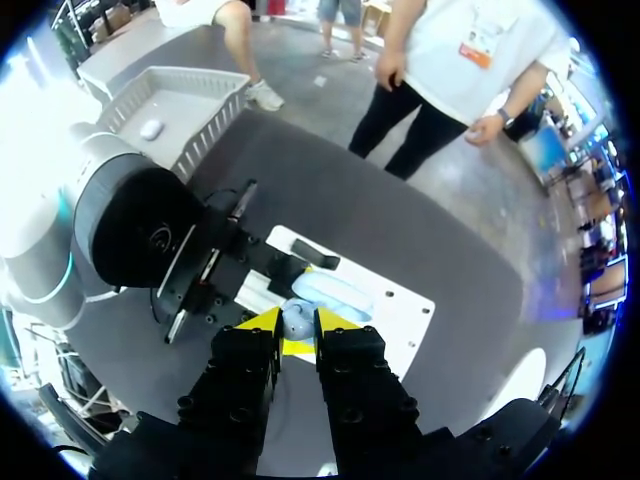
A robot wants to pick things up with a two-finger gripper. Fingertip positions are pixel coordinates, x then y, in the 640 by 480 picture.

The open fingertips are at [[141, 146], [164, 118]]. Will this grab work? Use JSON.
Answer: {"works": true}

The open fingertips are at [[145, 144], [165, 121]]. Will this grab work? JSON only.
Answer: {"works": true}

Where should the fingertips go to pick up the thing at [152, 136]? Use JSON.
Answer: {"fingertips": [[140, 142], [165, 120]]}

